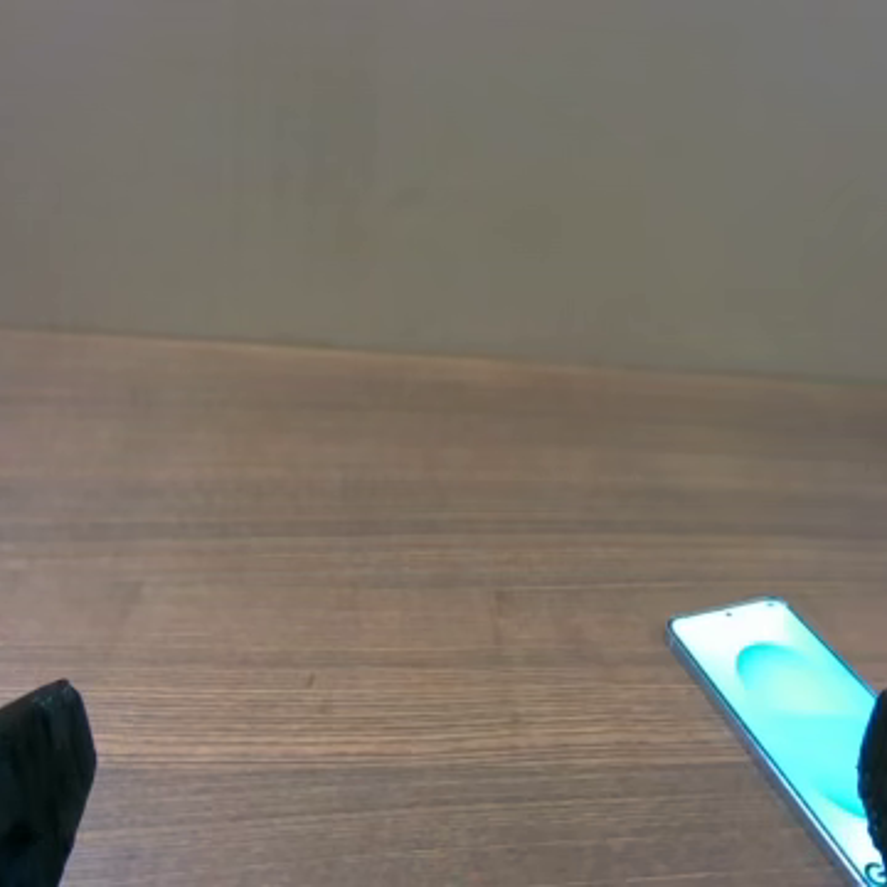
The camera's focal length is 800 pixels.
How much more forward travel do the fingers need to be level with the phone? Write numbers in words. Seven inches.
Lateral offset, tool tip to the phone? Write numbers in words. Right by five inches.
